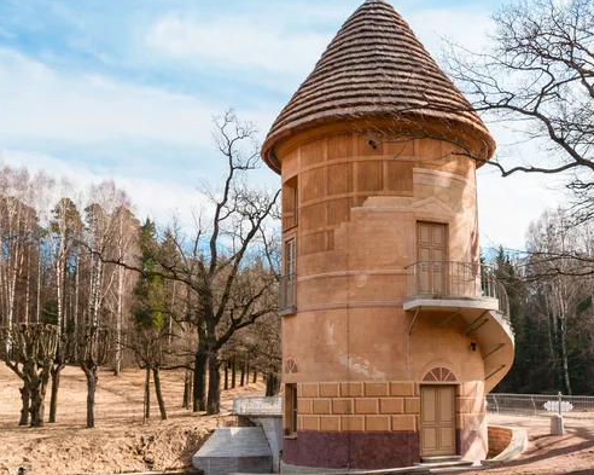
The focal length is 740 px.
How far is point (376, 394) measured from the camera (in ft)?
63.4

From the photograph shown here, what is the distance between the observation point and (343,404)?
19.5 meters

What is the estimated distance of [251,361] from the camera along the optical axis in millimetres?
42654

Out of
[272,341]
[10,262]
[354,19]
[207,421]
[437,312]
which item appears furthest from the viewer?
[10,262]

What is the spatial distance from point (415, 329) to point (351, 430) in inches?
123

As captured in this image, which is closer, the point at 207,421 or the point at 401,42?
the point at 401,42

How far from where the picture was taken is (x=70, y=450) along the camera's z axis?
2397 centimetres

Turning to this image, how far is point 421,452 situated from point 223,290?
17.5 meters

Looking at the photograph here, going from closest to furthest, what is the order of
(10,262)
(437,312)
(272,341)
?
(437,312)
(272,341)
(10,262)

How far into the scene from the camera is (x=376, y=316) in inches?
769

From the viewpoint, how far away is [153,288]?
55584mm

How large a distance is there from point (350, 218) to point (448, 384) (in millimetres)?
5200

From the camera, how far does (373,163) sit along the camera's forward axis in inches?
791

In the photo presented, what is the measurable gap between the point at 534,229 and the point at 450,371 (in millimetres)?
44017

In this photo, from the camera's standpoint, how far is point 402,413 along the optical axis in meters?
19.3

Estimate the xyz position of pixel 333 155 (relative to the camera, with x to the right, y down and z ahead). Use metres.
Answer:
(1.03, -2.30, 20.57)

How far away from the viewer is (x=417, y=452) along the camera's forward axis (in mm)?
19195

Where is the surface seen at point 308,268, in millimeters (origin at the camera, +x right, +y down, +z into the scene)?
(321, 882, 20789)

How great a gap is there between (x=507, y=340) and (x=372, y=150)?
21.2 ft

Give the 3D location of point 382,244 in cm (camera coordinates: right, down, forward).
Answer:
(227, 19, 1980)

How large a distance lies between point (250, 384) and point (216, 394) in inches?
1218

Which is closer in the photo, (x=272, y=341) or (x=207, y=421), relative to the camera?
(x=207, y=421)
